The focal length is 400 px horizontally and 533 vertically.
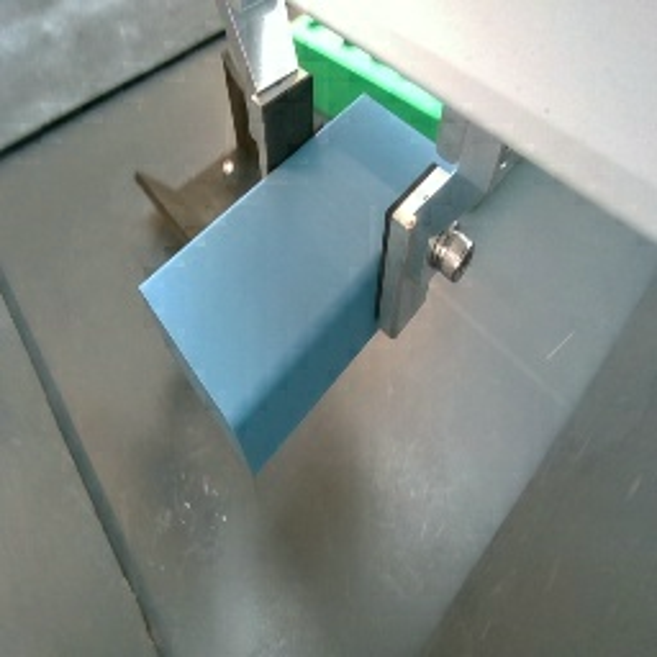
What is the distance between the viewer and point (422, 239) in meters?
0.107

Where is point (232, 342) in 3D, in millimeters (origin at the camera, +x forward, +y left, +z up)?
(110, 24, -3)

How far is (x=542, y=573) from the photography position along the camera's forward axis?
0.603 ft

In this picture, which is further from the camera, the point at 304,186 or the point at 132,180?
the point at 132,180

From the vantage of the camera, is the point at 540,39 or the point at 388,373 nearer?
the point at 540,39

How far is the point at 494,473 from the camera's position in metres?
0.240

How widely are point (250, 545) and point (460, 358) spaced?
0.543 feet

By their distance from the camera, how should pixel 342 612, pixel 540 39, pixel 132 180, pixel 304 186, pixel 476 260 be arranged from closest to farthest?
pixel 540 39
pixel 304 186
pixel 342 612
pixel 476 260
pixel 132 180

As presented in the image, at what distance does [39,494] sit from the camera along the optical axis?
219mm

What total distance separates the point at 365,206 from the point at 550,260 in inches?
9.86

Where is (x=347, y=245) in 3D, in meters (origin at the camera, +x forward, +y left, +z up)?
(0.123, -0.008, 0.019)

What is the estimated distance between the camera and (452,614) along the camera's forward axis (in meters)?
0.198

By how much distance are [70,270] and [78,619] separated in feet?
0.726

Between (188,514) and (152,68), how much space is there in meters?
0.403

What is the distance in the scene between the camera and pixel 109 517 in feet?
0.781

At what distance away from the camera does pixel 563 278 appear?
0.307m

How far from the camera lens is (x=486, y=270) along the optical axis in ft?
1.026

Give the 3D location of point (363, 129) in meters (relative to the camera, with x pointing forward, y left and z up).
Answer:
(0.146, -0.015, 0.055)

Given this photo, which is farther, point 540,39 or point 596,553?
point 596,553

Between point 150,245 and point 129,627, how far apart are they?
0.225m

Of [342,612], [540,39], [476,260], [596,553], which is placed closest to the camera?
[540,39]

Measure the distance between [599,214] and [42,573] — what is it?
430 mm

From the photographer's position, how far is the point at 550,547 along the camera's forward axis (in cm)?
19.1
